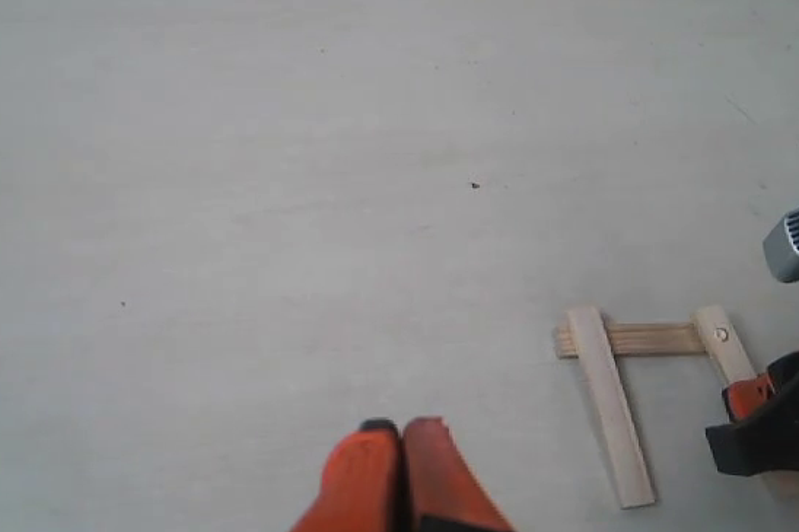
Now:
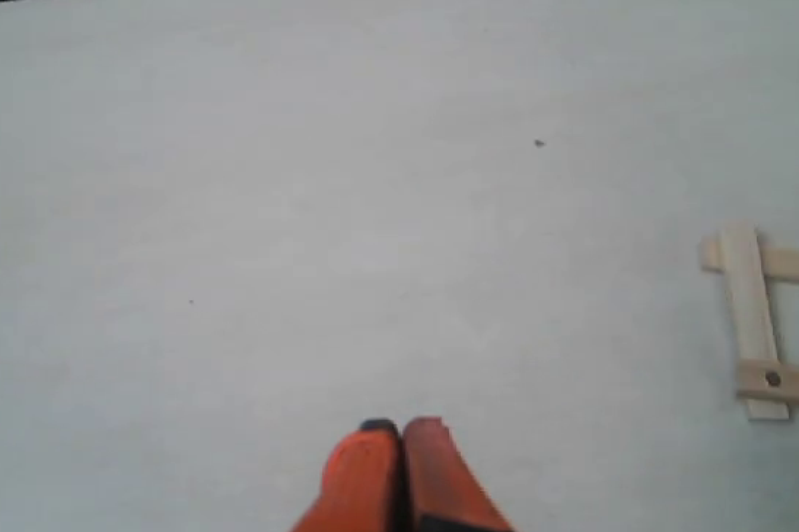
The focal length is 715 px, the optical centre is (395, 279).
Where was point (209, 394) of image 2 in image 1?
[119, 404]
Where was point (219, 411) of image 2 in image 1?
[127, 423]
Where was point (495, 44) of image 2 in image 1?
[442, 83]
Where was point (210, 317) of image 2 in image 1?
[129, 325]
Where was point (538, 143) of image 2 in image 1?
[473, 186]
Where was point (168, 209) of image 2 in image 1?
[97, 208]
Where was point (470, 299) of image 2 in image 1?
[390, 333]
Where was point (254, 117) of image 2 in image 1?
[197, 124]
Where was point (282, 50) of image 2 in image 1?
[232, 59]
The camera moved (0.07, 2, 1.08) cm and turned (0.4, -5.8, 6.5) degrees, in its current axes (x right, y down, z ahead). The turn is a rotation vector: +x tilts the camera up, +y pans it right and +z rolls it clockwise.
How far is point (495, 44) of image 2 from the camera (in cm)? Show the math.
Same point in image 1: (442, 83)
Lens distortion: small
Without the rotation = (442, 83) rotated by (-0.4, 5.8, -6.5) degrees = (493, 78)
Parallax in y = 78 - 44 = 34 px
Pixels from centre = 78 - 279 = -201 px
Depth = (focal length * move down - pixels from centre * move ahead) / parallax = (715 * 2 - (-201) * 1.08) / 34 = (1430 - (-217.08)) / 34 = 1647.08 / 34 = 48.4 cm
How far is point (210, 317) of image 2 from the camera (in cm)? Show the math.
Same point in image 1: (129, 325)
Lens distortion: small
Without the rotation = (129, 325) rotated by (-0.4, 5.8, -6.5) degrees = (215, 353)
Parallax in y = 353 - 317 = 36 px
Pixels from centre = 353 - 279 = 74 px
Depth = (focal length * move down - pixels from centre * move ahead) / parallax = (715 * 2 - 74 * 1.08) / 36 = (1430 - 79.92) / 36 = 1350.08 / 36 = 37.5 cm
